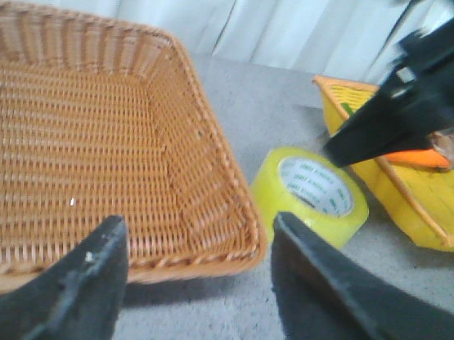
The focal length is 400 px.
Input: Which side edge, left or right, would the brown wicker basket @ [76, 119] leave the frame through if it took the longest horizontal path out?
Output: right
Input: If air were blown at the tape @ [298, 182] from the photo's middle outward, which way would the tape @ [298, 182] be pushed, left or right?
Output: right
Input: Moving sideways at a steady speed, the brown wicker basket @ [76, 119] would exit the picture slowest by heading which way, left or right?
Output: right
